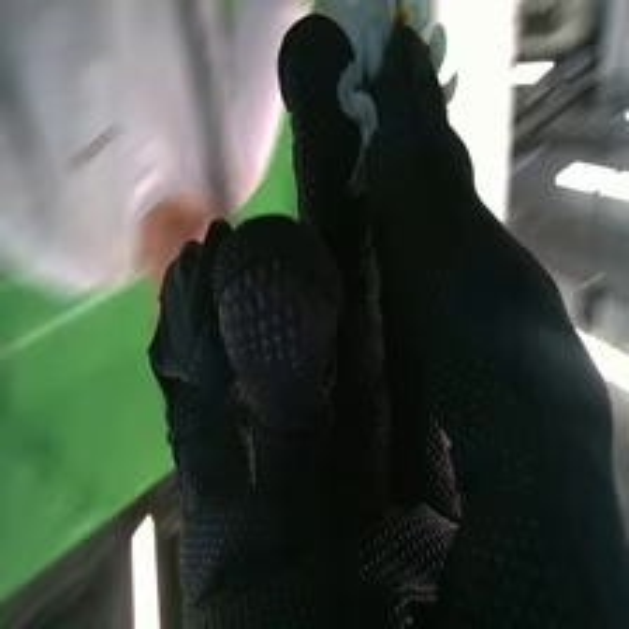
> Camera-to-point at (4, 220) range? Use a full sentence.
From the viewpoint of this photo, the point at (4, 220) is 515 millimeters away.
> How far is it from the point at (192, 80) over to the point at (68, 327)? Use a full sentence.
A string stretched from the point at (192, 80) to the point at (68, 327) would measure 724 millimeters.
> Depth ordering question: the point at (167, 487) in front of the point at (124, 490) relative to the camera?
no
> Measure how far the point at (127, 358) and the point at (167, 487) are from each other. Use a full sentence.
The point at (127, 358) and the point at (167, 487) are 1327 millimeters apart.
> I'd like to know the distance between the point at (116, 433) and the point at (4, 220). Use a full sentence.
The estimated distance from the point at (4, 220) to the point at (116, 433) is 687 millimeters.
